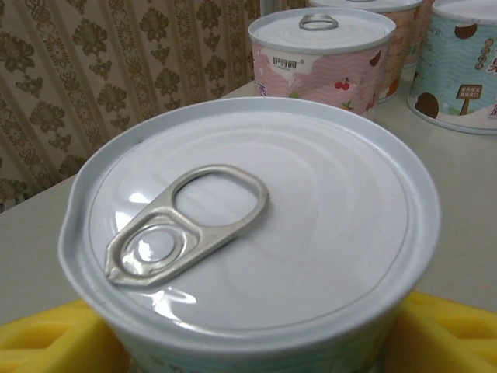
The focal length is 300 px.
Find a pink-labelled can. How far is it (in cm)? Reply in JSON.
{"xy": [320, 54], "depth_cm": 13.4}
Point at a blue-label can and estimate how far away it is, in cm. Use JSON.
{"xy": [453, 95], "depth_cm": 18.0}
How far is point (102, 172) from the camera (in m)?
0.080
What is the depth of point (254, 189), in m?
0.071
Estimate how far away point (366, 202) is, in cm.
6.7
